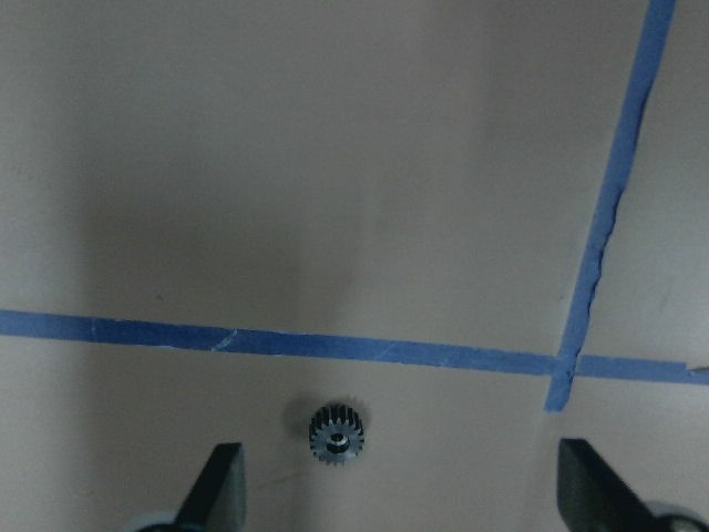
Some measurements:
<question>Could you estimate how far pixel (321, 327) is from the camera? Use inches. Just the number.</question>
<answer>7.8</answer>
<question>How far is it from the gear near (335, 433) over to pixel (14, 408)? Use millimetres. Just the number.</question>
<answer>123</answer>
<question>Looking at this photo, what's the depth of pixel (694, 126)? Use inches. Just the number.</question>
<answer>7.5</answer>
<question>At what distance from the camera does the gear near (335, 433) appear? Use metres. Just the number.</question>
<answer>0.203</answer>
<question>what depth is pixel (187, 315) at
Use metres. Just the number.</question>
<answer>0.192</answer>
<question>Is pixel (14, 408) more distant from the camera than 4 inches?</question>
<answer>yes</answer>
